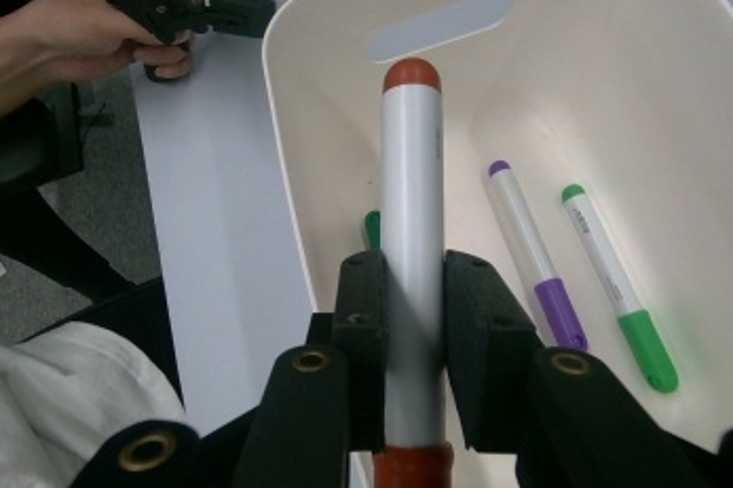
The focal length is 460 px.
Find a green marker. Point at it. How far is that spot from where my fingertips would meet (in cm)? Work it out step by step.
Where the fingertips would meet: pixel (403, 280), depth ≈ 11.2 cm
Green marker: pixel (619, 288), depth ≈ 27.1 cm
Forward = object depth - fingertip depth = 27.1 - 11.2 = 15.9 cm
Right of the fingertips ≈ 14.1 cm
Down from the fingertips ≈ 1.4 cm
Total distance = √(forward² + right² + down²) = √(15.9² + 14.1² + 1.4²) = 21.3 cm
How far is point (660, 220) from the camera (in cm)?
26.0
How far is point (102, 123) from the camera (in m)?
1.29
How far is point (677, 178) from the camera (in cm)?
23.8
